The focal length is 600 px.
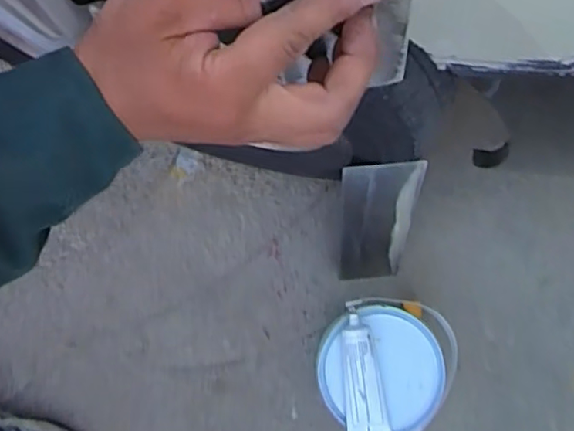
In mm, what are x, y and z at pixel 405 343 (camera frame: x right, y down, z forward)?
(145, 156, 736)

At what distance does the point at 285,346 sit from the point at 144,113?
0.677m

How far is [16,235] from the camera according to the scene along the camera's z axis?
291 mm

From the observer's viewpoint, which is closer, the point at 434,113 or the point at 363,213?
the point at 434,113

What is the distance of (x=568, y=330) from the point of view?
903mm

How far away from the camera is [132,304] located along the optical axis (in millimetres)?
922

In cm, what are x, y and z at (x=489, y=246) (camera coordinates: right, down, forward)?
(31.4, 4.9, 92.6)

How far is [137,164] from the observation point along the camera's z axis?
36.74 inches

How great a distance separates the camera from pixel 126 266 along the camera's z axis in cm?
92.6

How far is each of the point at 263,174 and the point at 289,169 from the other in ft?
0.338

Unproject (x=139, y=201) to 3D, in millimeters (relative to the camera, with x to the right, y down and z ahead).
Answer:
(-222, -21, 919)

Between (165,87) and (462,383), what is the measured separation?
742 millimetres

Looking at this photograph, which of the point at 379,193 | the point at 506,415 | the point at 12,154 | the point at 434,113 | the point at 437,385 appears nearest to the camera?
the point at 12,154

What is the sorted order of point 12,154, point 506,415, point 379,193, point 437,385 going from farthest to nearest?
point 506,415, point 437,385, point 379,193, point 12,154

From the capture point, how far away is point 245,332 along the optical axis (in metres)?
0.914

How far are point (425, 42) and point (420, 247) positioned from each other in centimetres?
63.8

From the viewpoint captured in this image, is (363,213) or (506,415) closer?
(363,213)

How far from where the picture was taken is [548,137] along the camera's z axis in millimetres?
611

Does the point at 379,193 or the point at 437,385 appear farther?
the point at 437,385

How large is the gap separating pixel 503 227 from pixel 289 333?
1.209ft

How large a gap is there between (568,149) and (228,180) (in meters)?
0.507

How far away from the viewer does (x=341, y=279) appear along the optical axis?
0.924 metres

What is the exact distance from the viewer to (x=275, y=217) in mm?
933
